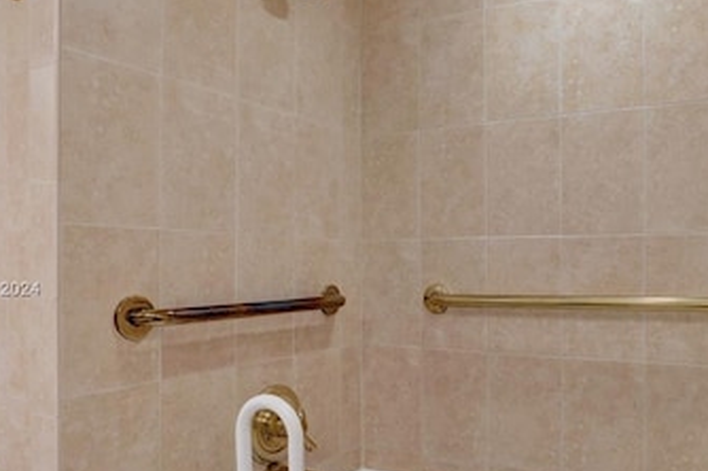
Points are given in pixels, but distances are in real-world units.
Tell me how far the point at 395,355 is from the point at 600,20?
1.13 metres

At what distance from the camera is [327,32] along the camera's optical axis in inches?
75.7

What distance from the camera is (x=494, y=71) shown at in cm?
176

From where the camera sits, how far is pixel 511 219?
5.59 feet

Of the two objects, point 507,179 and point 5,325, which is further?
point 507,179

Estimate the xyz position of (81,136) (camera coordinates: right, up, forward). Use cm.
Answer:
(-51, 18, 129)

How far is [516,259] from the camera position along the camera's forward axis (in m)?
1.69

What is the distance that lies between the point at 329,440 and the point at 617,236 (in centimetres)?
104

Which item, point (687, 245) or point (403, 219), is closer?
point (687, 245)

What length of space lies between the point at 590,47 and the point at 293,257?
0.99 m

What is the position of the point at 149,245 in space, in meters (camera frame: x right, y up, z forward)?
(-0.43, -0.03, 1.39)

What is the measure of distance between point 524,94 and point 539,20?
0.20 meters

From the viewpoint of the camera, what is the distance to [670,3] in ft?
4.89

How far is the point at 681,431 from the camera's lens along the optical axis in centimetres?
140

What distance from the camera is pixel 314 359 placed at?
181 centimetres

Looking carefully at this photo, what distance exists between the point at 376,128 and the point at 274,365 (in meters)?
0.82

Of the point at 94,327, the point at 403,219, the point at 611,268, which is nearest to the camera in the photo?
the point at 94,327

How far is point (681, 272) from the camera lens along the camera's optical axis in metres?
1.42

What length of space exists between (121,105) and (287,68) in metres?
0.54

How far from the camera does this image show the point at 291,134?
177 cm

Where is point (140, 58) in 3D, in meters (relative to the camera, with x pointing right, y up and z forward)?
(-0.43, 0.36, 1.41)

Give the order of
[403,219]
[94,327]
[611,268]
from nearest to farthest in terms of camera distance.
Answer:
[94,327] < [611,268] < [403,219]
